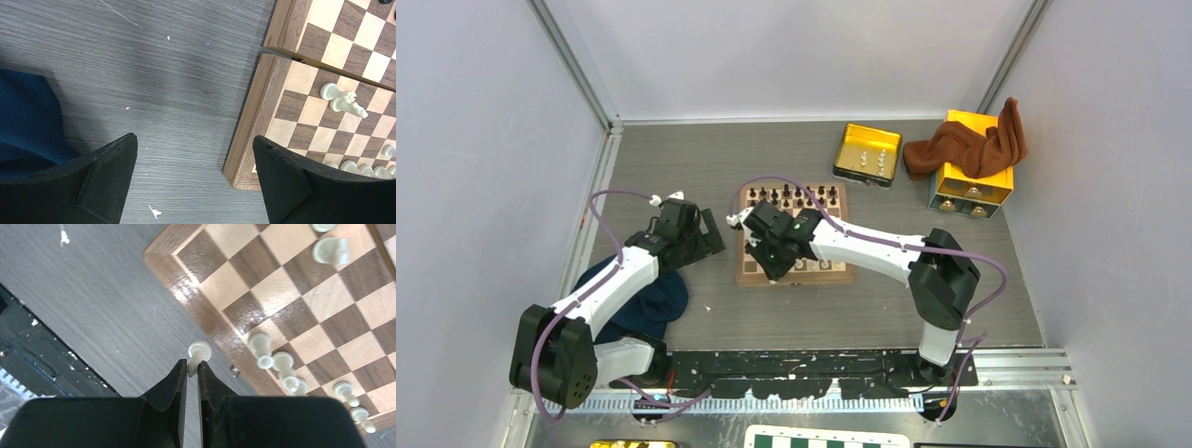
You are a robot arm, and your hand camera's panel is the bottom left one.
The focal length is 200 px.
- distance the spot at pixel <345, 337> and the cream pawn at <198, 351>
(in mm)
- Around 130 mm, point to point.
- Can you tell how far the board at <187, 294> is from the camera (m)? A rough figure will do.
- I'd estimate 0.18 m.
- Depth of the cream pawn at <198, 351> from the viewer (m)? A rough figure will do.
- Roughly 0.17 m.
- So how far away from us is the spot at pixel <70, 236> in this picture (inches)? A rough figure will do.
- 8 in or so.
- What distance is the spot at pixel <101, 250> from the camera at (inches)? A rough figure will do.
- 8 in.
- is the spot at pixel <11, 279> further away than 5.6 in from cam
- yes
